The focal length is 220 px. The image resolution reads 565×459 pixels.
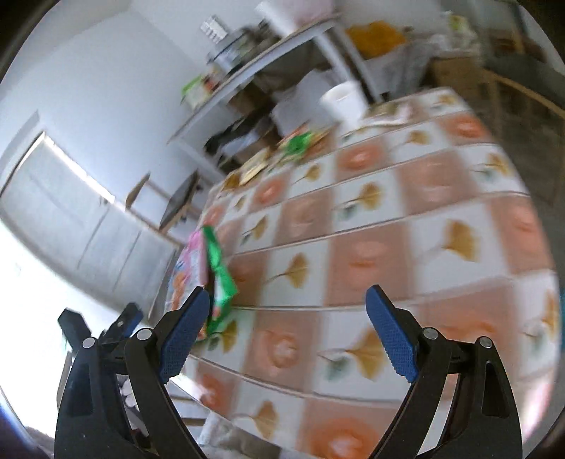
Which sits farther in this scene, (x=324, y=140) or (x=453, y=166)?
(x=324, y=140)

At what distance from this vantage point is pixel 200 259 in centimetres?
33.5

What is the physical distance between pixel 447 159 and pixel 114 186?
6.650 feet

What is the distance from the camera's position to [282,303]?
0.868 feet

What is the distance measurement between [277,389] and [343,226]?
21.6 cm

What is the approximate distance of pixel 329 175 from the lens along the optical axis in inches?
13.94

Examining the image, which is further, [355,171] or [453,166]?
[355,171]

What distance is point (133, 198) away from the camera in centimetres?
121.5

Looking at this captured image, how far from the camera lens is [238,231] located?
429mm

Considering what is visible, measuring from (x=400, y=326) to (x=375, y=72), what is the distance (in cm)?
153.6

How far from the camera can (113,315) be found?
1.28 meters

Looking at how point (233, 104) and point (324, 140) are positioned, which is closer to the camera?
point (324, 140)

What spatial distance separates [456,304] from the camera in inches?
5.56

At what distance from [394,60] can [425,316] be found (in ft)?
4.89

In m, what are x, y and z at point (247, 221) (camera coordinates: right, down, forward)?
(-0.081, -0.020, 0.428)

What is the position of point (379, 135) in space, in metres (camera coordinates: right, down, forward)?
(0.161, -0.172, 0.335)

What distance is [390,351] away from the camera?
0.07m

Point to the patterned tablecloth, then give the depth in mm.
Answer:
[406,226], 219 mm
